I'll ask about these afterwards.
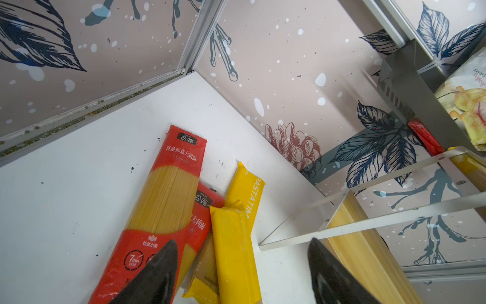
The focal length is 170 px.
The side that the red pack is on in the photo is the left.
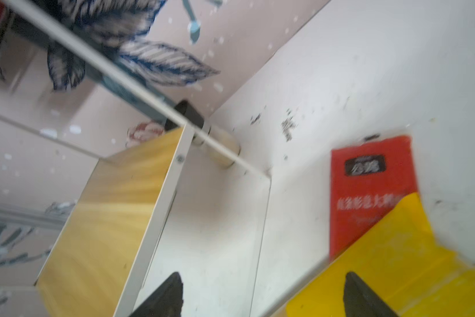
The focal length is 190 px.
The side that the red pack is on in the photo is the right.
